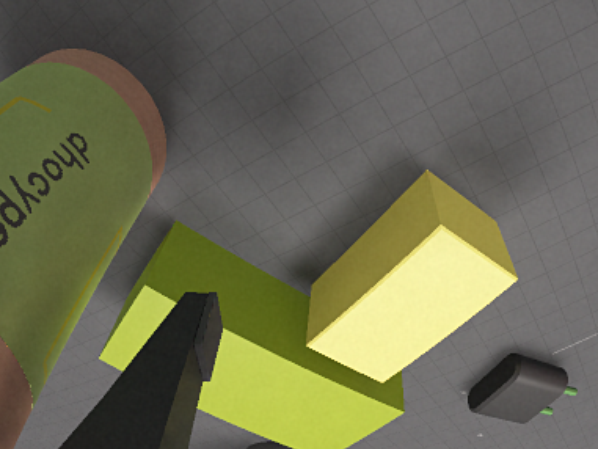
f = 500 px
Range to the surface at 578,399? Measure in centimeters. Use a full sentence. In this image, the depth of the surface at 578,399 is roughly 24.1cm.
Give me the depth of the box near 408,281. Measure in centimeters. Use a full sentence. From where the picture was taken, the box near 408,281 is about 15.1cm away.
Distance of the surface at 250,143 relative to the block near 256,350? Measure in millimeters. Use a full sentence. Taking depth into account, the block near 256,350 and the surface at 250,143 are 72mm apart.
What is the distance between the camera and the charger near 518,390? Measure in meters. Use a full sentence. The depth of the charger near 518,390 is 0.210m.
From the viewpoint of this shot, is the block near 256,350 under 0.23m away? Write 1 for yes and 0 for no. 1
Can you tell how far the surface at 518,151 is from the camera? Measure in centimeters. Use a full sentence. Relative to the camera, the surface at 518,151 sits at a depth of 15.7cm.
